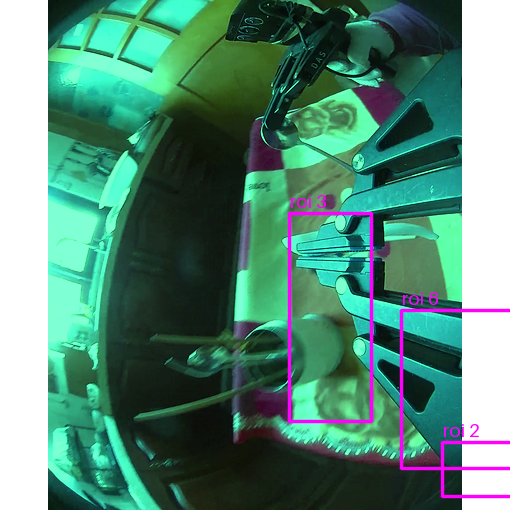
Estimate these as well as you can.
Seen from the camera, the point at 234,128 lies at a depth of 1.07 metres.
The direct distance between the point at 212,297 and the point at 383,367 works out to 1.08 metres.
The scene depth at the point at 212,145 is 1.16 metres.
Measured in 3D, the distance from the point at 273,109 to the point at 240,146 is 1.25 metres.
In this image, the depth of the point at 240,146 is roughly 1.23 metres.
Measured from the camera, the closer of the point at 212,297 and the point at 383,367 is the point at 383,367.
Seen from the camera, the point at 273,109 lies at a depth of 0.16 metres.
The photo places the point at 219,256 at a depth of 1.15 metres.
